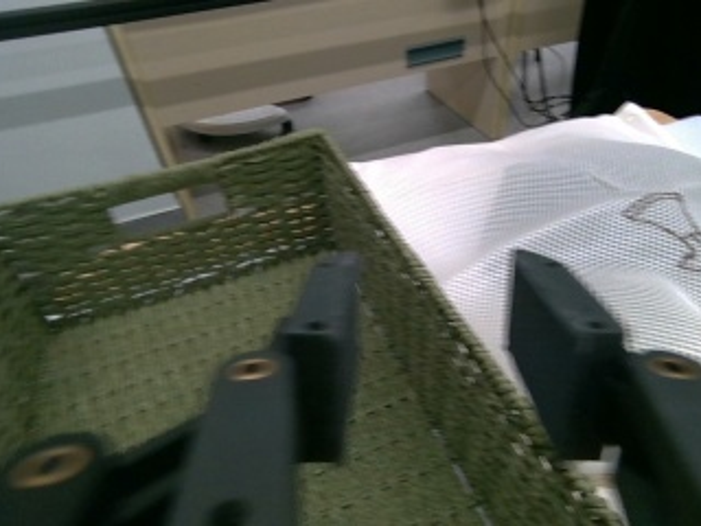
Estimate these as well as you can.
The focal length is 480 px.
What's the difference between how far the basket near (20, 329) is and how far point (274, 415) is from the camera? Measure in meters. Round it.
roughly 0.30 meters
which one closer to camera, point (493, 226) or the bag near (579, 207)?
the bag near (579, 207)
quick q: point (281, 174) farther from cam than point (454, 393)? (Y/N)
Y
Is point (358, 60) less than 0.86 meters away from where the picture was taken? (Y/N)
N
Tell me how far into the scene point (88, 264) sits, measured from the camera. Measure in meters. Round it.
roughly 0.39 meters
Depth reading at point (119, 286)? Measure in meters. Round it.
roughly 0.41 meters
